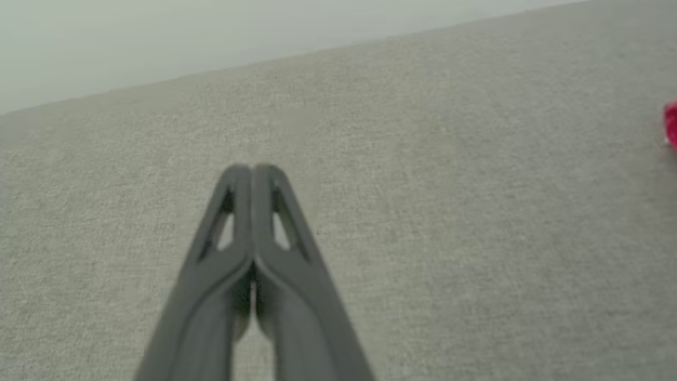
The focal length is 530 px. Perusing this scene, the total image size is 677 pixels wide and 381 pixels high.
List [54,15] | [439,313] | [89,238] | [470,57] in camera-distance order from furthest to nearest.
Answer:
[54,15] > [470,57] > [89,238] > [439,313]

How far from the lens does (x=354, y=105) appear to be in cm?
37.4

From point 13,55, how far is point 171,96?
1.181 feet

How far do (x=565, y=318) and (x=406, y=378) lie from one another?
0.222 ft

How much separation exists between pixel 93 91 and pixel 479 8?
0.502 m

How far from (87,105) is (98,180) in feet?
0.529

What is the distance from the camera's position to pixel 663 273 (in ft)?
0.792

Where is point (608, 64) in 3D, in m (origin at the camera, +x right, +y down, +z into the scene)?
(0.177, -0.085, 0.382)

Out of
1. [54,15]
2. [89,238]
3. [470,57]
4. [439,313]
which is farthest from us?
[54,15]

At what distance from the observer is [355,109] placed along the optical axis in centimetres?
36.8

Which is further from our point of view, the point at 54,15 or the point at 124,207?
the point at 54,15

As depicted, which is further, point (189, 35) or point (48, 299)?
point (189, 35)

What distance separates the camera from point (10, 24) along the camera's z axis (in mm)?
612

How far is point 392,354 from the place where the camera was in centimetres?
22.1

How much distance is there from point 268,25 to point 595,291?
0.505 metres

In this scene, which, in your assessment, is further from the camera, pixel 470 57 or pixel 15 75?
pixel 15 75

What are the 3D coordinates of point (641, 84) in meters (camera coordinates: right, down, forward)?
(0.183, -0.065, 0.354)

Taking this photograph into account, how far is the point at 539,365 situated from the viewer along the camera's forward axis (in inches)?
8.48

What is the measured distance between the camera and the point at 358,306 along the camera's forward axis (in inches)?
9.39

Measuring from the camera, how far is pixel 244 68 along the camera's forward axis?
47.1 centimetres

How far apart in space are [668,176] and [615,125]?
4.8cm

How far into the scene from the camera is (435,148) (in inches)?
12.59

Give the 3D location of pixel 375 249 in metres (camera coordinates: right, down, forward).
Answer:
(0.017, 0.027, 0.261)
